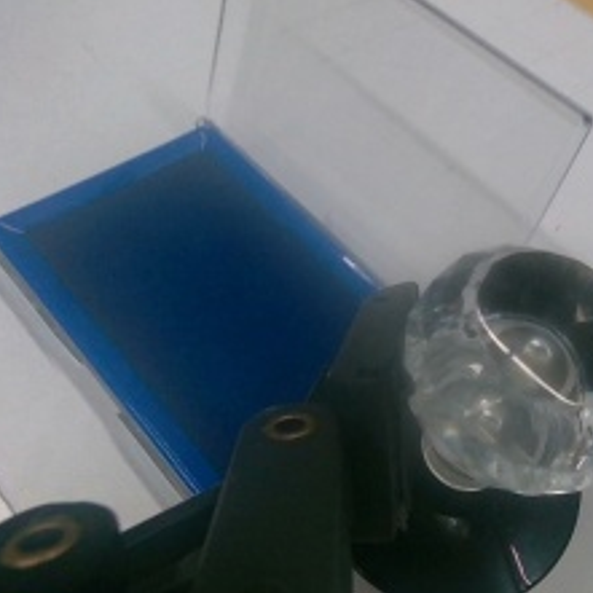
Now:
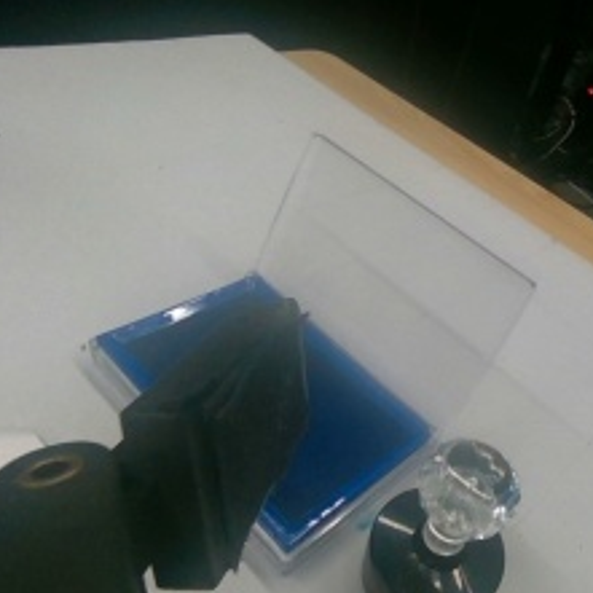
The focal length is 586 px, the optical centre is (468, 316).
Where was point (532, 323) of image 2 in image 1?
out of view
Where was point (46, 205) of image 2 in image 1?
out of view
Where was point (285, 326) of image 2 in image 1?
on the gripper
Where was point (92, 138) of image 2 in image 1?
out of view
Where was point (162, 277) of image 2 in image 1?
[97, 134]
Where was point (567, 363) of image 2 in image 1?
out of view
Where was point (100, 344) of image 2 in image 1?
out of view
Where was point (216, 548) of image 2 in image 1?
on the gripper
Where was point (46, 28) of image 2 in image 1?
out of view
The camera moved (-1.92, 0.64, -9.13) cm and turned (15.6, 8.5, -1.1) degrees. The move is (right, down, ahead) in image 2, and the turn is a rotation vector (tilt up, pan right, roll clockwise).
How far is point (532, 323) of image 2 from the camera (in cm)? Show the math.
Same point in image 1: out of view, so can't triangulate
Estimated depth ≈ 37.3 cm
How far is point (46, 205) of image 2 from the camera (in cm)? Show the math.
Same point in image 1: out of view, so can't triangulate
Estimated depth ≈ 33.0 cm
